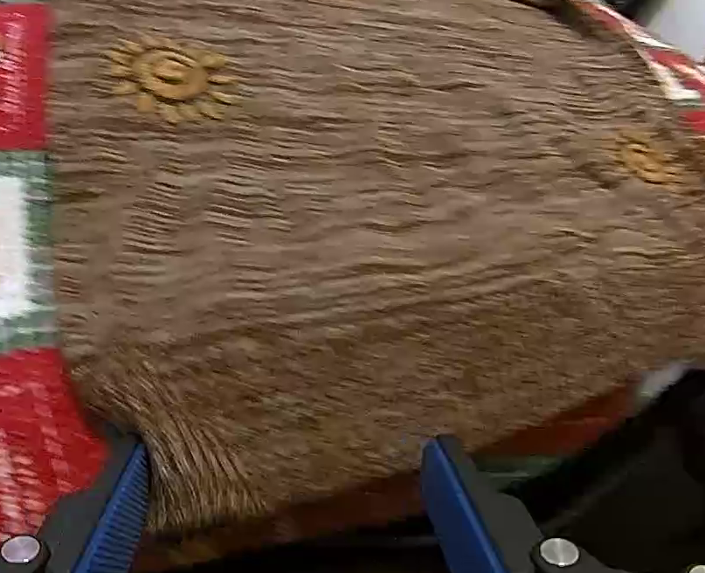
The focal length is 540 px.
Could you estimate how far the surface at (31,361) is from the camera?
About 5 inches
Let me check the distance from the surface at (252,102) to the surface at (535,374).
About 6 inches
The surface at (412,272) closer than 4 inches to the lens?
No
How much distance separates the camera from the surface at (535,374)?
About 7 inches
